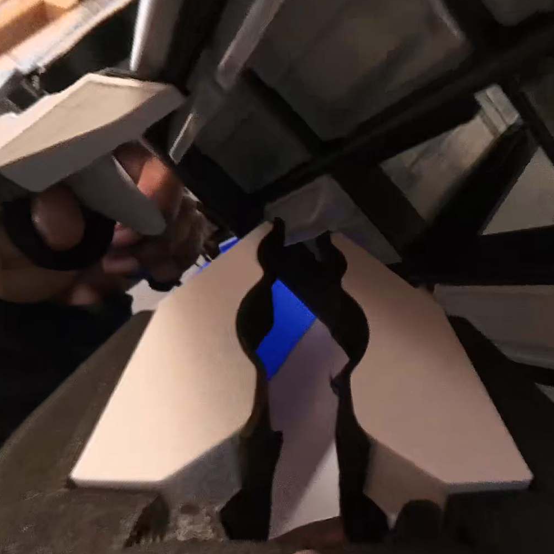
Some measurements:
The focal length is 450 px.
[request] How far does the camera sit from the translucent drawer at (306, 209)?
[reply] 14.7 cm
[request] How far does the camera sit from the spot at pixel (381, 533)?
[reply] 21.2 cm
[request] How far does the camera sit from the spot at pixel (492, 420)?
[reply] 7.2 cm
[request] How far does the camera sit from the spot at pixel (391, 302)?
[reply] 9.9 cm
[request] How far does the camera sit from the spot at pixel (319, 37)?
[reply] 9.2 cm
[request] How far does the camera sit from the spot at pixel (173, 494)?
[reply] 6.5 cm
